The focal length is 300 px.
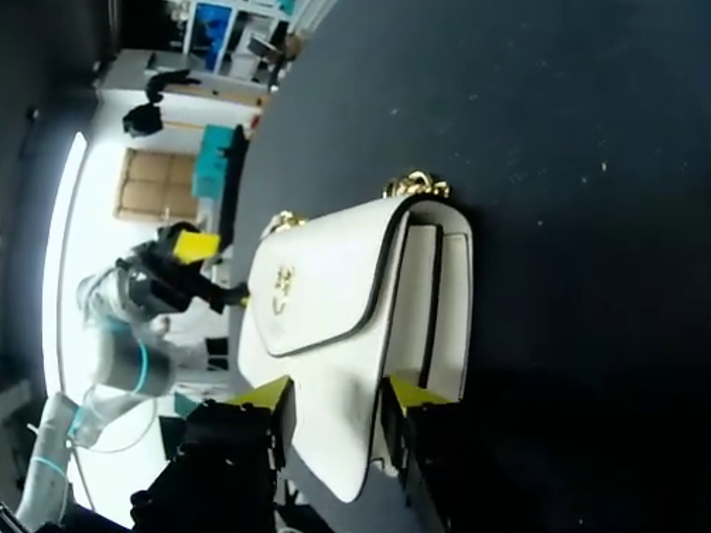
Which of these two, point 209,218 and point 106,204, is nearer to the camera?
point 209,218

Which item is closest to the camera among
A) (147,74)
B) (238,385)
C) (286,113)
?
(286,113)

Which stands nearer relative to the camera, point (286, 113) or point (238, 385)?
point (286, 113)

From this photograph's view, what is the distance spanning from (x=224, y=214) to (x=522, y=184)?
141.5 cm

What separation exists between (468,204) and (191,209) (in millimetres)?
3255

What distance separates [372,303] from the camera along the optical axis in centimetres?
11.1

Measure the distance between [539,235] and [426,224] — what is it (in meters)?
0.050

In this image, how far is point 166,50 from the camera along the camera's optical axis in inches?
99.04

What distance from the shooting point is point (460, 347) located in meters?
0.117

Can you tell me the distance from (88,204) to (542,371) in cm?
373.1

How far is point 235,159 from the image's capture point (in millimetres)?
1338

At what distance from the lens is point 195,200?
2.830 m

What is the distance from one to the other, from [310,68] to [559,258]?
445 mm

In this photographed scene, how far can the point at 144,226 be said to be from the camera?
2567 millimetres

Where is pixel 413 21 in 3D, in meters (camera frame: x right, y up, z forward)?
(0.049, 0.190, 0.173)

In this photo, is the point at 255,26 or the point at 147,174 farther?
the point at 147,174

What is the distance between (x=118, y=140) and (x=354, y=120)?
3.747 metres

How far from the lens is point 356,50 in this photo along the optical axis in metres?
0.253

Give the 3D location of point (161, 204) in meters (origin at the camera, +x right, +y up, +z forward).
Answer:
(-2.031, 0.660, 2.637)

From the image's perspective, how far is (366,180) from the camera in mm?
215

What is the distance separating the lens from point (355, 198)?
22.6cm

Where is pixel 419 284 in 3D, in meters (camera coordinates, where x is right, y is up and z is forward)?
(0.026, -0.008, 0.122)

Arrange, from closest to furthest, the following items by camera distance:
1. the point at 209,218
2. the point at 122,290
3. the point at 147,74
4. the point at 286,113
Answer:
the point at 122,290
the point at 286,113
the point at 209,218
the point at 147,74
